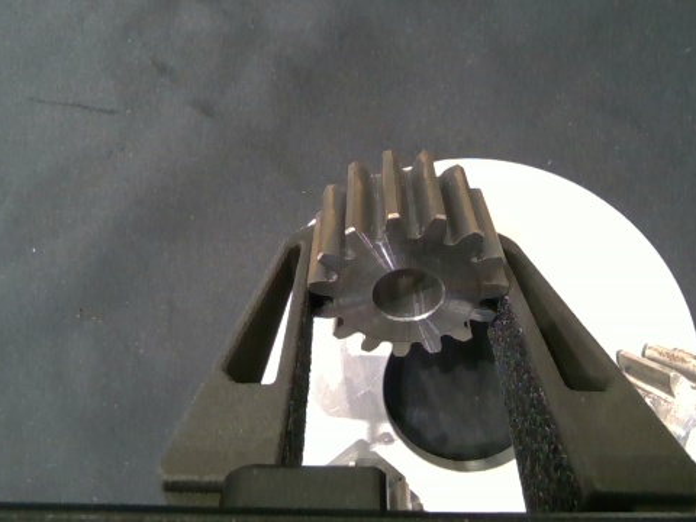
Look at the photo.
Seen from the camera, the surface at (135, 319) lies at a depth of 154 mm.
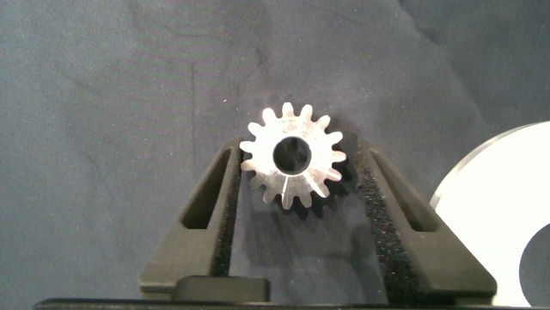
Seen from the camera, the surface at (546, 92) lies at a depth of 130 mm.
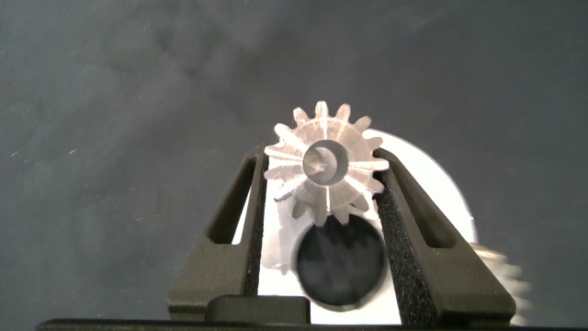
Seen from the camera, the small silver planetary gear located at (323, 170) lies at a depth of 101 mm.
